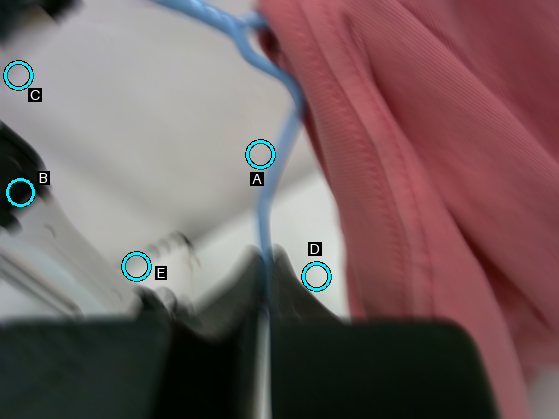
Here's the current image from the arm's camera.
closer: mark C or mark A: mark C
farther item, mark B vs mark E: mark E
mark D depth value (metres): 0.561
